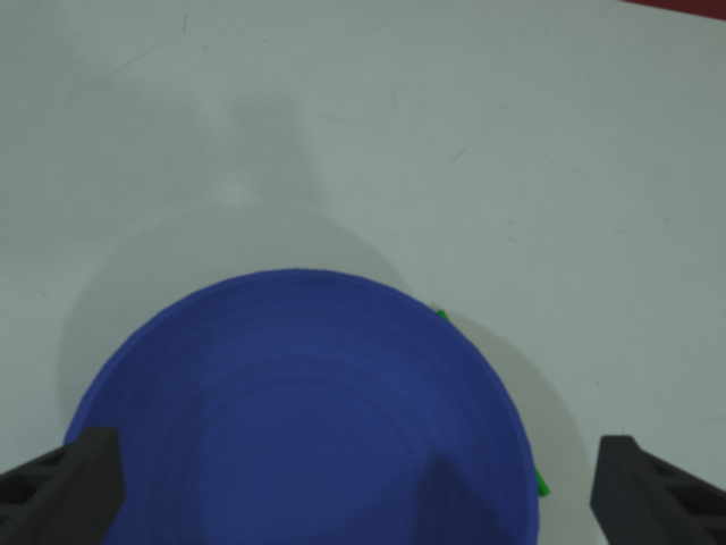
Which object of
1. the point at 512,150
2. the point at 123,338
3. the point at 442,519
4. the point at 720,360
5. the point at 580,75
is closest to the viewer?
the point at 442,519

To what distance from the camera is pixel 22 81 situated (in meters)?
0.267

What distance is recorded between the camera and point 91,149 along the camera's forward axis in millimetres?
250

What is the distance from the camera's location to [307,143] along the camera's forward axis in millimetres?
270

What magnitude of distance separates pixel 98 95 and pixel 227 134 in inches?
2.33

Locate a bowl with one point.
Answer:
(311, 421)

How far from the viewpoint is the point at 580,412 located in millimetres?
213

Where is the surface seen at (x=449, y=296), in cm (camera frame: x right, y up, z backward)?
(3.3, -0.9, -23.3)

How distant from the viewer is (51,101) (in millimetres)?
262

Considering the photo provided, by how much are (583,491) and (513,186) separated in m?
0.132

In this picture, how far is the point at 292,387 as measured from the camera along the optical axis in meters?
0.198

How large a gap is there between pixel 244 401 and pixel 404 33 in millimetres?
224

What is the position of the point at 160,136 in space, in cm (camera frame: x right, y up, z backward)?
(-8.5, 5.7, -26.0)

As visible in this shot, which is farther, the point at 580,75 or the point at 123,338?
the point at 580,75

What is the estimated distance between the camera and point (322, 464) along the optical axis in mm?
186

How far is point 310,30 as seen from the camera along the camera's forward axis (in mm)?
319

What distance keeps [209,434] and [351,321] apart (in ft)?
0.181

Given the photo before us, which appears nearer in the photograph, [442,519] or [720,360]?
[442,519]
